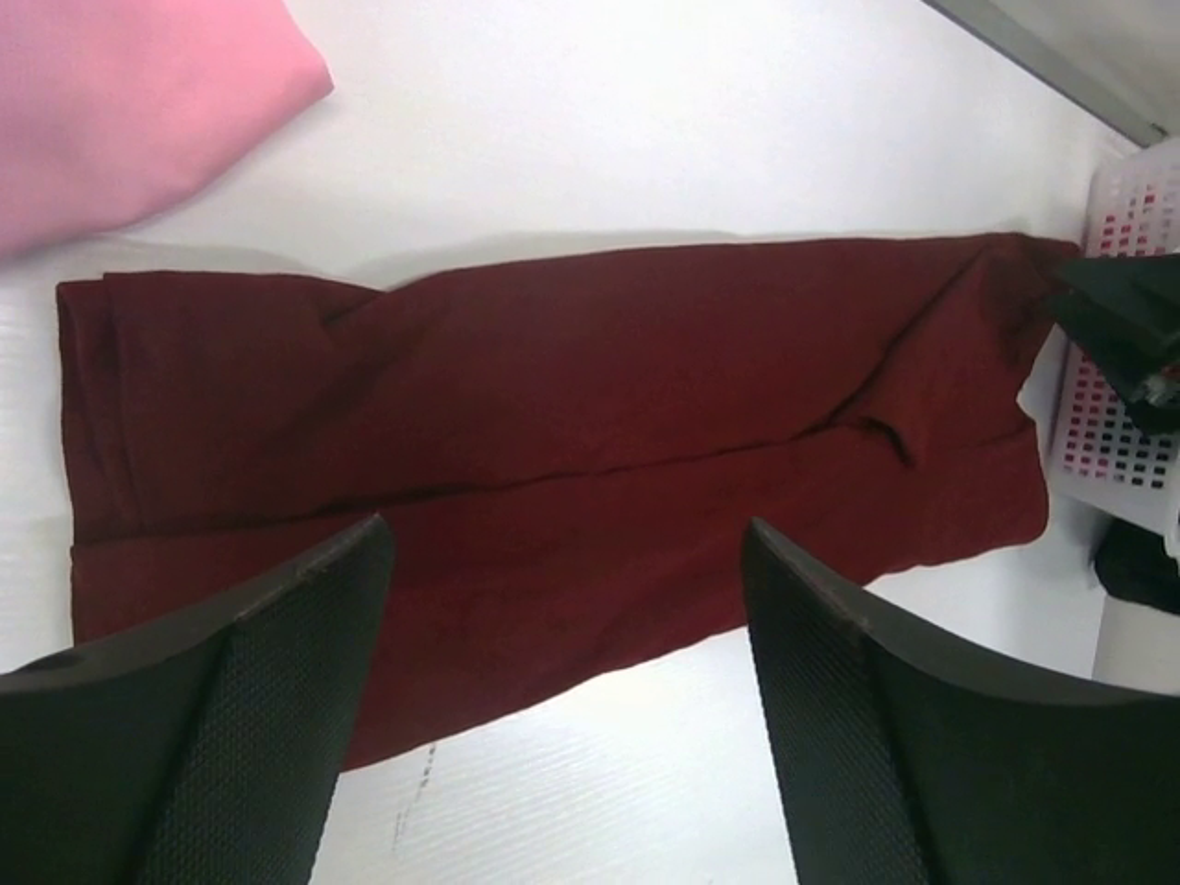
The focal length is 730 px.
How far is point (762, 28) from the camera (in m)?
0.348
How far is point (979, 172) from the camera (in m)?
0.491
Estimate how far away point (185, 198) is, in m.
0.204
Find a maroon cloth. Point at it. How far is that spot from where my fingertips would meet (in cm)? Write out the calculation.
Where the fingertips would meet: pixel (560, 530), depth ≈ 14.9 cm
Maroon cloth: pixel (566, 432), depth ≈ 30.7 cm
Forward = object depth − fingertip depth = 30.7 − 14.9 = 15.8 cm
Right of the fingertips ≈ -0.4 cm
Down from the fingertips ≈ -2.4 cm
Distance = √(forward² + right² + down²) = √(15.8² + (-0.4)² + (-2.4)²) = 16.0 cm
